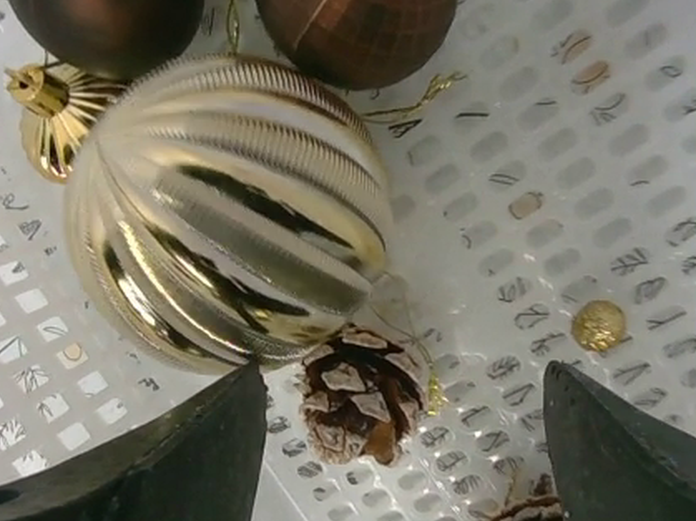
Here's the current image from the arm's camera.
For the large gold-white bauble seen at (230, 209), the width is 7.2 centimeters.
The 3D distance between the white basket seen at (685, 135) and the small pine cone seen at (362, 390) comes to 10.8 centimeters.
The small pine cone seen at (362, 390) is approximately 3.3 centimeters in width.
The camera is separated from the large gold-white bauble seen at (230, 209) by 12.8 centimeters.
